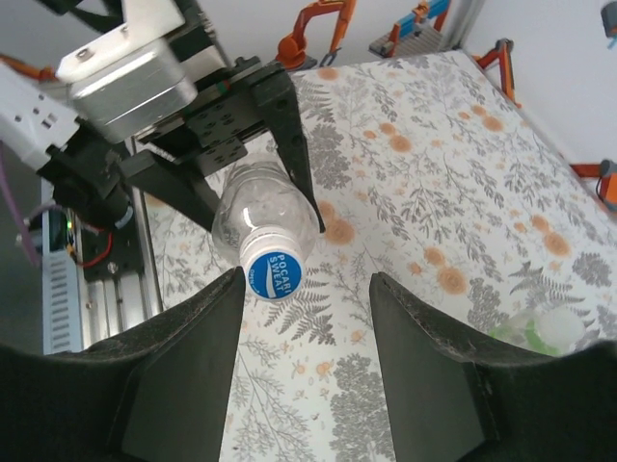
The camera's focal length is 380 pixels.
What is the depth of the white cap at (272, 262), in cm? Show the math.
Real size ≈ 3.5 cm
Edges: (261, 229), (284, 297)
Apparent size = √((284 - 261)² + (297 - 229)²) = 72 px
Distance = focal length × real size / apparent size = 380 × 3.5 / 72 = 18.5 cm
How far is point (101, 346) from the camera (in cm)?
7.5
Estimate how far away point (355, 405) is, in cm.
43.1
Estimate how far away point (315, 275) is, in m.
0.51
